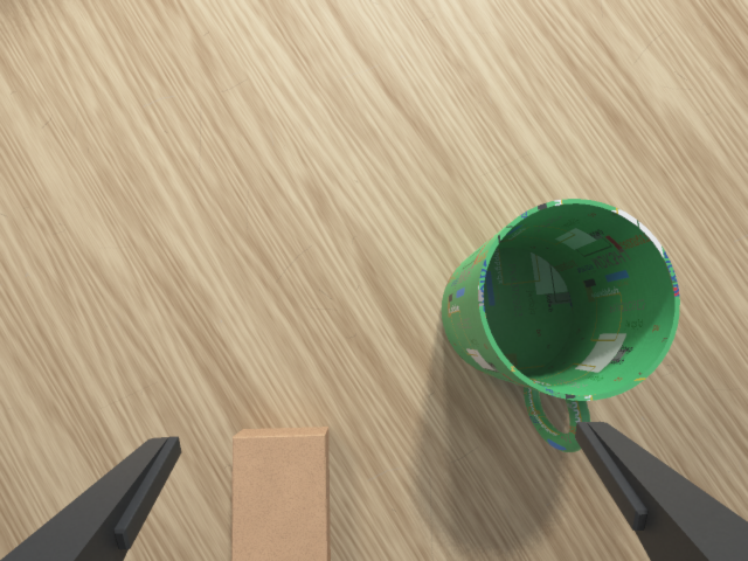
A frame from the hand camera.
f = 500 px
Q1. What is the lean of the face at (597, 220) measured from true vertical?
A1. 0 deg

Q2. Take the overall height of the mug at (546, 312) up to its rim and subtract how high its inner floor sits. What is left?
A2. 119 mm

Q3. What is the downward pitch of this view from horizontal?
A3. 83 deg

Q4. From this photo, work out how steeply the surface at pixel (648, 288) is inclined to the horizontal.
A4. 90 deg

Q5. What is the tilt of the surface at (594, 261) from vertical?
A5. 0 deg

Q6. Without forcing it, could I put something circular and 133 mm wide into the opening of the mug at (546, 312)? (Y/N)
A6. N

